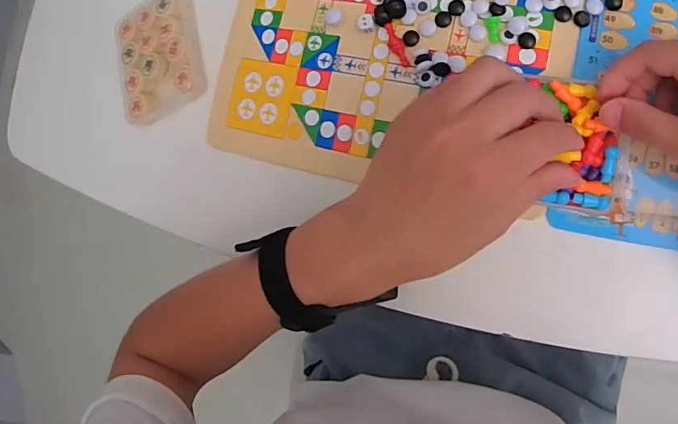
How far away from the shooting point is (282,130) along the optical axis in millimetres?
400

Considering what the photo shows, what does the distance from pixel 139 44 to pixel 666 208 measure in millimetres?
471

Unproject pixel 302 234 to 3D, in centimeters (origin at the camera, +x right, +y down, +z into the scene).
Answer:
(-2.2, 1.4, 30.1)

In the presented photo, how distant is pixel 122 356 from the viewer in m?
0.344

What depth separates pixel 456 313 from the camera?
353 millimetres

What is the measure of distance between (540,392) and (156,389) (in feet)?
1.139

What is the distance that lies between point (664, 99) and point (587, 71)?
0.063m

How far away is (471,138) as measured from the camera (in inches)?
9.34

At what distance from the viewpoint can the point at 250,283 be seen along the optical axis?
0.333m

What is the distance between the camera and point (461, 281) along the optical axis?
1.151 feet

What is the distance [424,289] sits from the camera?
0.357m

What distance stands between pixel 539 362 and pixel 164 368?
0.363 metres

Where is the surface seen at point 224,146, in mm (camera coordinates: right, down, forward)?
(-100, -52, 422)

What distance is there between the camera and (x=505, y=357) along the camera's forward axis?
0.471m

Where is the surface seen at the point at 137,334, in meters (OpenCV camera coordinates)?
(-0.154, 0.093, 0.346)

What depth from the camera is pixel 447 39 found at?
346mm
